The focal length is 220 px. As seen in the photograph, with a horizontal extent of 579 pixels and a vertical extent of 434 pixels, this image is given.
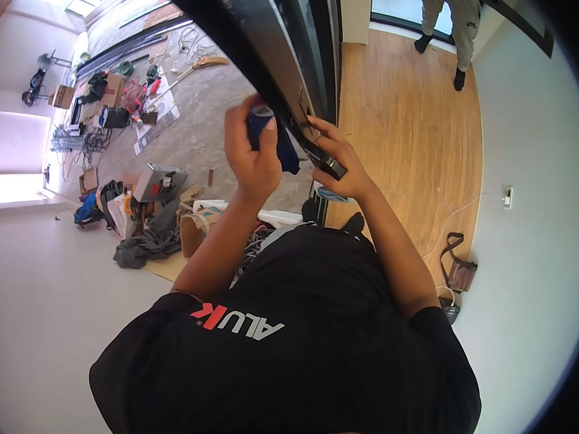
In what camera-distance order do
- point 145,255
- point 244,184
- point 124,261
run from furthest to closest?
point 145,255 → point 124,261 → point 244,184

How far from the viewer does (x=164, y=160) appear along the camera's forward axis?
1.769 meters

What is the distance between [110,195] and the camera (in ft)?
5.446

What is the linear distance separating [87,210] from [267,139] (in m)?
2.548

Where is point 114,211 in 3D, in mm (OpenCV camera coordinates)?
(-1533, -41, 1523)

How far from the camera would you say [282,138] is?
266 millimetres

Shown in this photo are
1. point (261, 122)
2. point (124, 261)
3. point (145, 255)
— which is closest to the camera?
point (261, 122)

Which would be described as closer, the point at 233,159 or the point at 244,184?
the point at 233,159

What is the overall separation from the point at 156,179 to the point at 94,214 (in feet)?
3.730

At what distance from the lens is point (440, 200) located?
1228 mm

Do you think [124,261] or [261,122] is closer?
[261,122]

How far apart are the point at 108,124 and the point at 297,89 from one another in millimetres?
2421

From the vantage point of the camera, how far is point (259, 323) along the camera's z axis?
0.211m

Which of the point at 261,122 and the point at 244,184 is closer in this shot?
the point at 261,122

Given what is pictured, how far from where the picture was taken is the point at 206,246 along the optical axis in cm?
33.2

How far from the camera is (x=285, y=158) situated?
285 mm

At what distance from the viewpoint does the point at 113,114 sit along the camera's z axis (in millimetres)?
1594

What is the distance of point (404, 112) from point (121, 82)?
113.22 inches

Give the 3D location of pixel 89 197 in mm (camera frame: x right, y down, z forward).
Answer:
(-2419, -230, 1899)

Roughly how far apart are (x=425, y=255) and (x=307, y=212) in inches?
34.00

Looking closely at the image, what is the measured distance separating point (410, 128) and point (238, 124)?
54.50 inches

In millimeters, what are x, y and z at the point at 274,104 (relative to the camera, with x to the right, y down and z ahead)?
(-15, -130, 235)

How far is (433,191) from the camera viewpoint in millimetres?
1228
